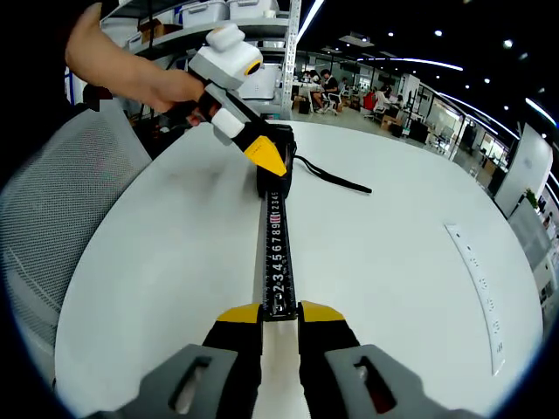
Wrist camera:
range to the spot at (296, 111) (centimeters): 372.1
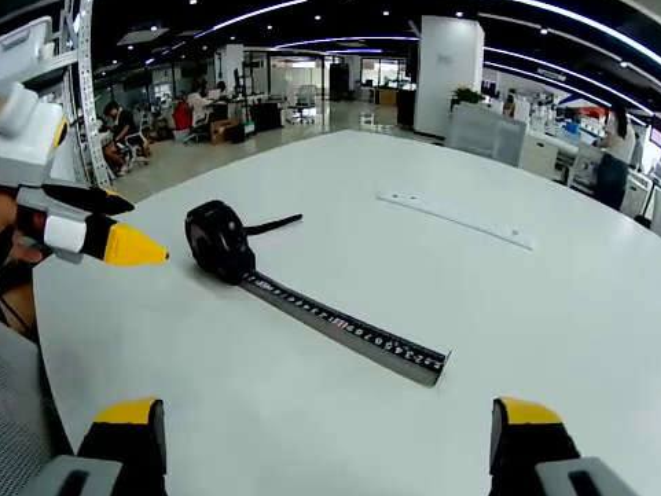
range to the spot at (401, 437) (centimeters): 17.4
